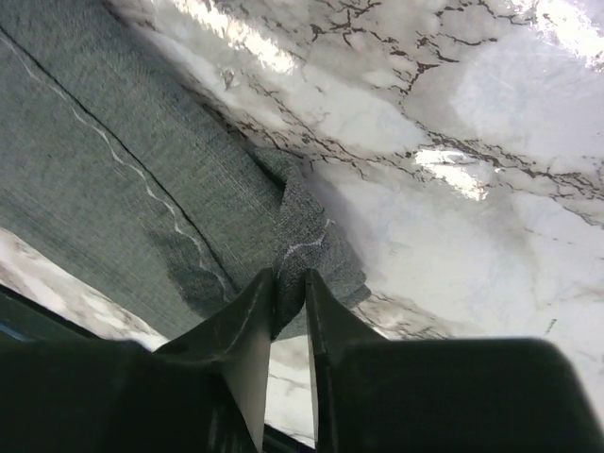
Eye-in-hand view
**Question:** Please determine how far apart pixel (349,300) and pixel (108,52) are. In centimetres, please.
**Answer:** 15.5cm

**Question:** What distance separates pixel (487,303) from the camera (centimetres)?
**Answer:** 19.5cm

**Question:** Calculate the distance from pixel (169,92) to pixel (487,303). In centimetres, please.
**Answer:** 18.5cm

